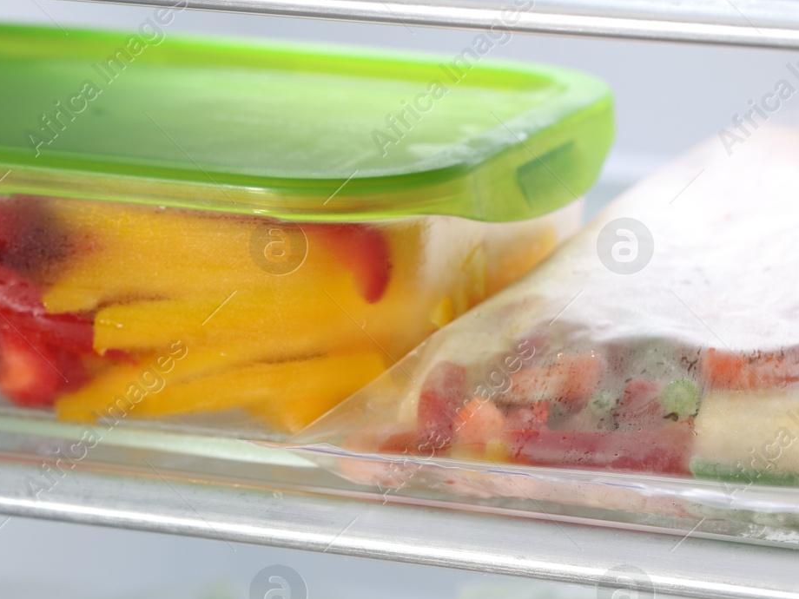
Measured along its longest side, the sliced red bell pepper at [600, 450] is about 3.4 centimeters.
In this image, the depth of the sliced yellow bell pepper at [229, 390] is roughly 31.7 centimeters.
